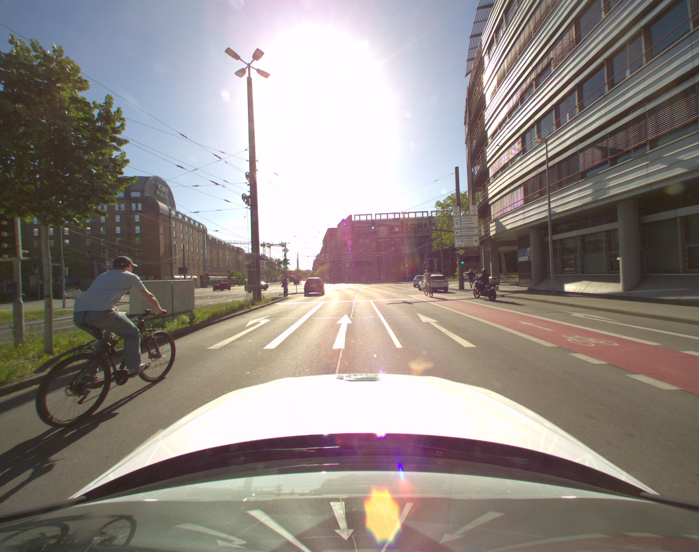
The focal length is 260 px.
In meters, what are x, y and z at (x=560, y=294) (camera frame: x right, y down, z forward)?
(11.06, 1.08, 14.03)

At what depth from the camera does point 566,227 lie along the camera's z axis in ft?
51.3

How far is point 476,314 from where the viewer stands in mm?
9521

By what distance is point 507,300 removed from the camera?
13.5 metres

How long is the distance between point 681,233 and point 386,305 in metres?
11.8

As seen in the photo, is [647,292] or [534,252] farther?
[534,252]

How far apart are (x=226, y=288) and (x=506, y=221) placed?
45.2 metres

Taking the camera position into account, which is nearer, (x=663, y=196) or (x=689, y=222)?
(x=689, y=222)

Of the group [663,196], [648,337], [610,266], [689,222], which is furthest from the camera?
[610,266]

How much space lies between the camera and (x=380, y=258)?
258ft

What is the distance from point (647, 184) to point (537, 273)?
7.93 metres

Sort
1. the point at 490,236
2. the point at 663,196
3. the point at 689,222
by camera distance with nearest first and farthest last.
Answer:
the point at 689,222, the point at 663,196, the point at 490,236

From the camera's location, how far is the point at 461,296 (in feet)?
56.9

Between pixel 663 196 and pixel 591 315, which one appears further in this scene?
pixel 663 196

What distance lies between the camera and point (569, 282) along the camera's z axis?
1493cm

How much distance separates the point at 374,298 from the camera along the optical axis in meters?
17.4

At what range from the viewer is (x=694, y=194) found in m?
9.70

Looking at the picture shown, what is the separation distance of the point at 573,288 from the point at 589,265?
1.52 m

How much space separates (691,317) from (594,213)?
8362 mm

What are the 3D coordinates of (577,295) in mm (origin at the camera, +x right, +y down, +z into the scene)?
(11536, 1053, 13509)

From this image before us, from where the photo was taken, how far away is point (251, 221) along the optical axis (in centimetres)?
1509

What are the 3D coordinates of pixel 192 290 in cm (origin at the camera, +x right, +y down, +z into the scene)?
(-586, 58, 948)

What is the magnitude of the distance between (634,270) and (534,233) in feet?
21.9
